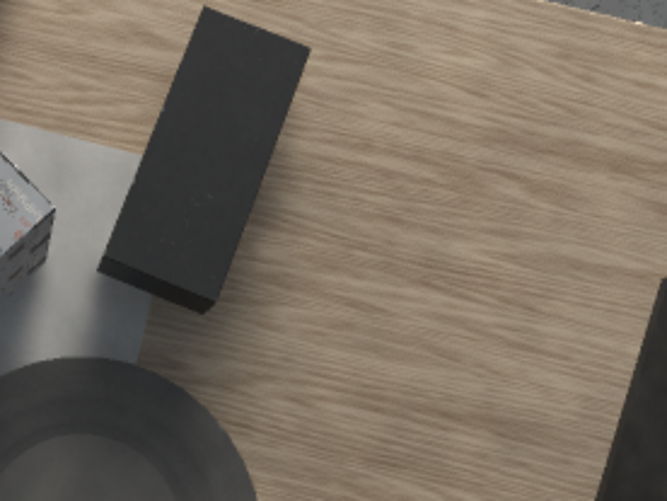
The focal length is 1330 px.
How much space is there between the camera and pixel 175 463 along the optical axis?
87.6 centimetres

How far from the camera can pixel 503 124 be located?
984 millimetres

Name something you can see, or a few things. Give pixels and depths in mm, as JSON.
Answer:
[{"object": "box", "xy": [204, 160], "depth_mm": 864}]

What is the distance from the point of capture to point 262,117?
2.882 feet

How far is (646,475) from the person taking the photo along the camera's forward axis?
77.5 centimetres
